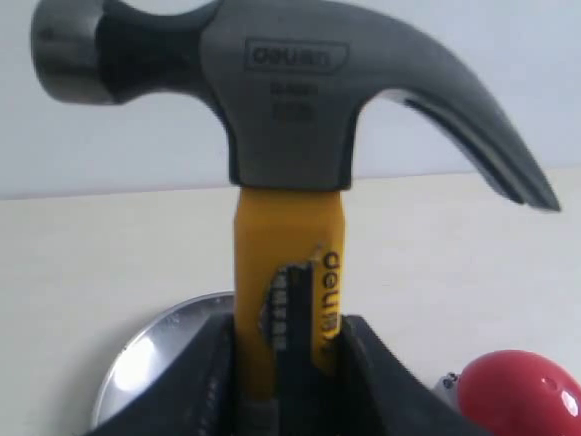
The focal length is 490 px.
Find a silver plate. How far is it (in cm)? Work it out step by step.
Position in the image: (147, 355)
Endpoints: (95, 403), (218, 293)
Size in pixels = √((218 − 95)² + (403 − 293)²) = 165 px
Physical size ≈ 12.0 cm
Distance = focal length × physical size ÷ size in pixels = 490 × 12.0 ÷ 165 = 35.6 cm
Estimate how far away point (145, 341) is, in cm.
36.5
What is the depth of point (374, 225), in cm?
53.3
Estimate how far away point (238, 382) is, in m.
0.104
